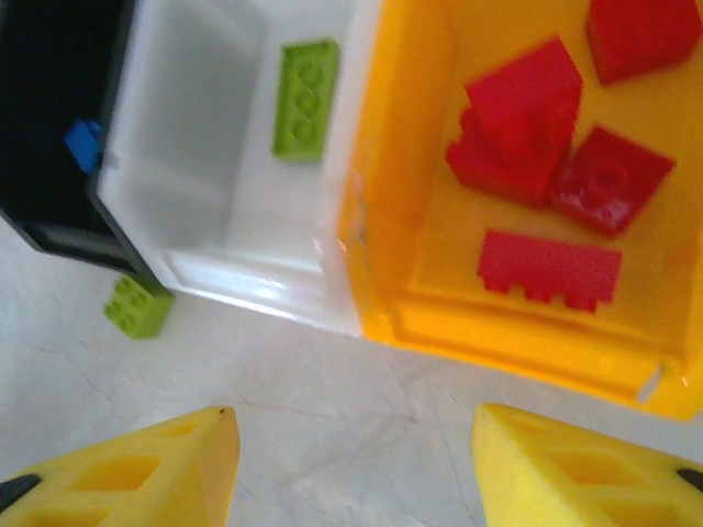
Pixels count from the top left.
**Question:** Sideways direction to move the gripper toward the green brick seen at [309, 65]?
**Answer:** left

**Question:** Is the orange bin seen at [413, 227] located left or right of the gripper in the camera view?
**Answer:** right

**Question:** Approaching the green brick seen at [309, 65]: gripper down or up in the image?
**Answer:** up

